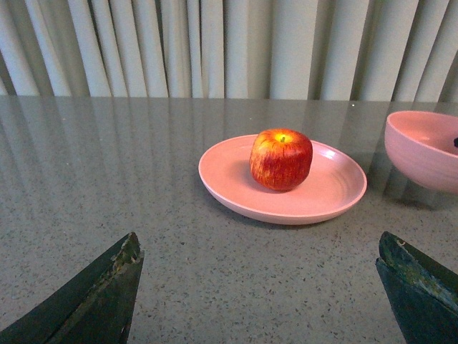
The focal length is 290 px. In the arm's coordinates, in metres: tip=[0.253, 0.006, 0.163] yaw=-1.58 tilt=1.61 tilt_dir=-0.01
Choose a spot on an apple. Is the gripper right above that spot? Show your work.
Apple: at (281, 159)
Going straight down, the gripper lands: below the picture
Offset right in the picture ≈ 0.047 m
Offset up in the picture ≈ 0.192 m
Picture right, in the arm's axes = (cos(yaw), sin(yaw)) = (cos(-1.58), sin(-1.58)) = (-0.009, -1.000)
Picture up, in the arm's axes = (-sin(yaw), cos(yaw)) = (1.000, -0.009)
Move = offset right * picture right + offset up * picture up = 0.047 * (-0.009, -1.000) + 0.192 * (1.000, -0.009) = (0.192, -0.049) m
Target = tip + move = (0.253, 0.006) + (0.192, -0.049) = (0.445, -0.043) m
Distance to move = sqrt(0.192^2 + (-0.049)^2) = 0.198 m
Lined up (within 0.02 m)? 0.198 >= 0.02, so no
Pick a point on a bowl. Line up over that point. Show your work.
Bowl: at (422, 150)
Going straight down, the gripper lands: below the picture
Offset right in the picture ≈ 0.178 m
Offset up in the picture ≈ 0.173 m
Picture right, in the arm's axes = (cos(yaw), sin(yaw)) = (cos(-1.58), sin(-1.58)) = (-0.009, -1.000)
Picture up, in the arm's axes = (-sin(yaw), cos(yaw)) = (1.000, -0.009)
Move = offset right * picture right + offset up * picture up = 0.178 * (-0.009, -1.000) + 0.173 * (1.000, -0.009) = (0.171, -0.180) m
Target = tip + move = (0.253, 0.006) + (0.171, -0.180) = (0.424, -0.174) m
Distance to move = sqrt(0.171^2 + (-0.180)^2) = 0.248 m
Lined up to begin with (within 0.02 m)? 0.248 >= 0.02, so no
